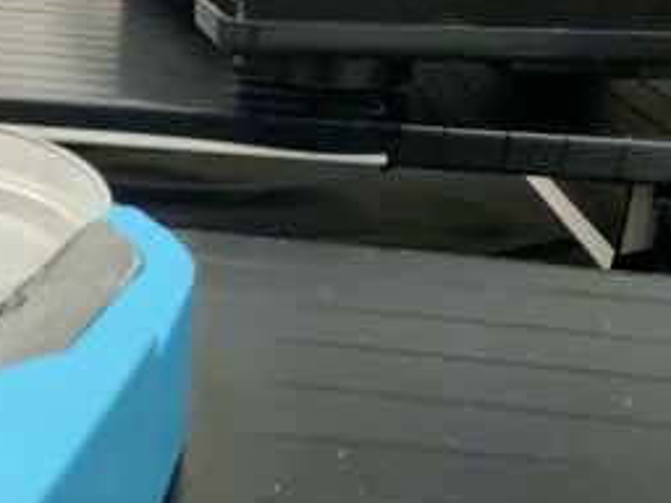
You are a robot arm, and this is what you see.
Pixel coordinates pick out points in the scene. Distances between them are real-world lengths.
Q: how far apart the point at x=294, y=24 and the point at x=614, y=19
Answer in a sentence.
A: They're about 0.101 m apart.
Q: So how far away from us is the point at x=294, y=24 in this picture? Answer in a sentence.
A: The camera is 0.340 m from the point at x=294, y=24.
Q: depth of the point at x=614, y=19
Tell me briefly.
A: About 0.373 m.
Q: dist the point at x=604, y=37 to the point at x=612, y=22? Tell me briefly.
A: Estimated: 0.006 m.
